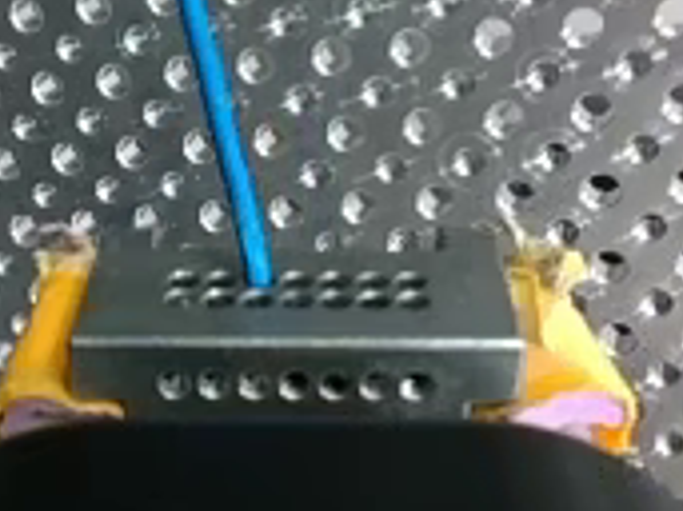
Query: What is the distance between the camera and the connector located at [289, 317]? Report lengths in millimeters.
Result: The connector located at [289, 317] sits 123 mm from the camera.
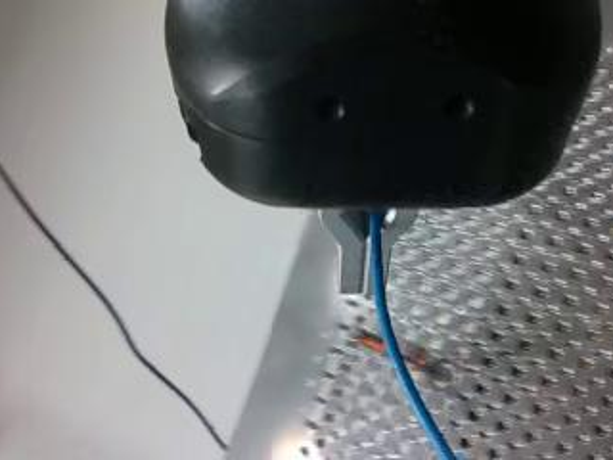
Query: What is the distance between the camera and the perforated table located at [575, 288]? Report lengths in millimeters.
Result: The perforated table located at [575, 288] sits 416 mm from the camera.
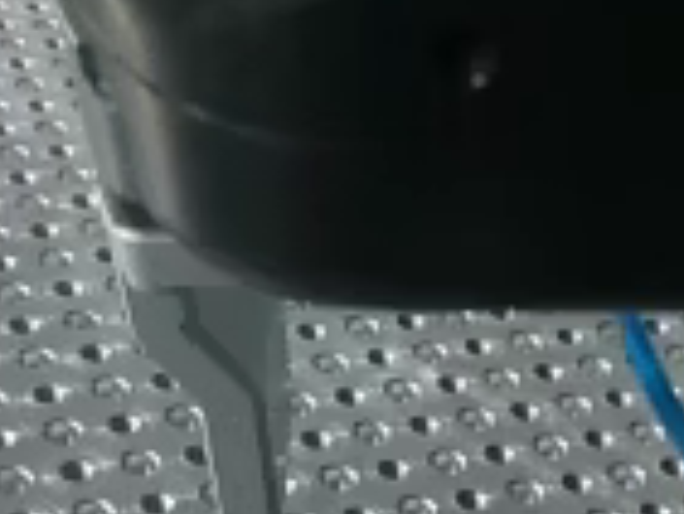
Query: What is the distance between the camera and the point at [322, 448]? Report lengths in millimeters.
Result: The point at [322, 448] sits 343 mm from the camera.
